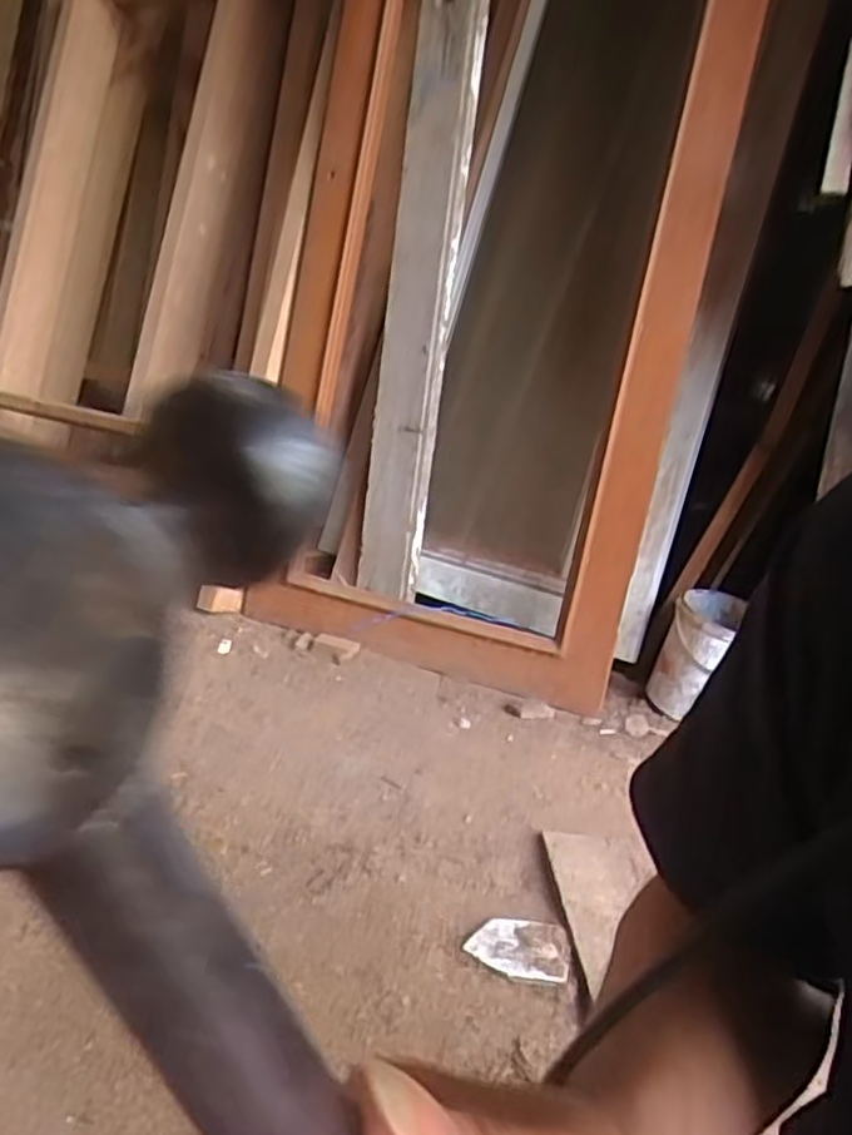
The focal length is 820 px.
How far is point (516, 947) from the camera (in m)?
0.819
